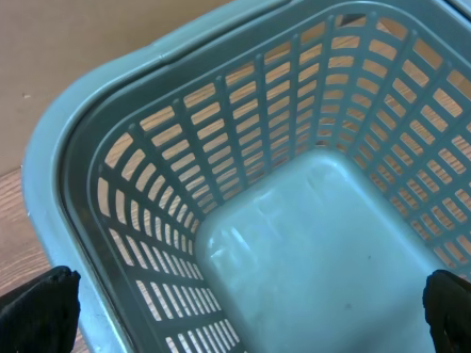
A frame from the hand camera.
Q1. From the jaws, how far left or right is the grey plastic basket @ (135, 181), in m? Format: JSON Use signs: + is right.
A1. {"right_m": -0.090}

Q2. How far forward must the end effector still travel before its fingertips come level with the grey plastic basket @ (135, 181), in m? Format: JSON
A2. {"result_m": 0.146}

